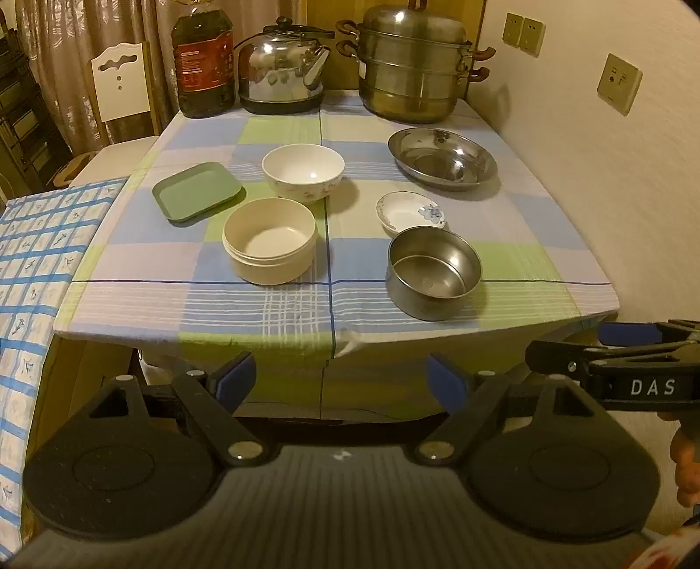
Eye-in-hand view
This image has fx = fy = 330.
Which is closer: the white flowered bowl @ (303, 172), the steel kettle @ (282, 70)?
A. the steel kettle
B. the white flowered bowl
B.
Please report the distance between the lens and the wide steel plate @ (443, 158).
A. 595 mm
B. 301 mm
A.
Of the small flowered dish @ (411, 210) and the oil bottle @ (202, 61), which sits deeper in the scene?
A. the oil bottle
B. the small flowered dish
A.
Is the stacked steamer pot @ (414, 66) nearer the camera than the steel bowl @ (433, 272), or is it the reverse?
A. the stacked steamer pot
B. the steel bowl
B.
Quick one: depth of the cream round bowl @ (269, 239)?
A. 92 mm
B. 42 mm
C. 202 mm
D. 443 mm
D.
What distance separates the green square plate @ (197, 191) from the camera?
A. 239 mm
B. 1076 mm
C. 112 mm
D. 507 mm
D.
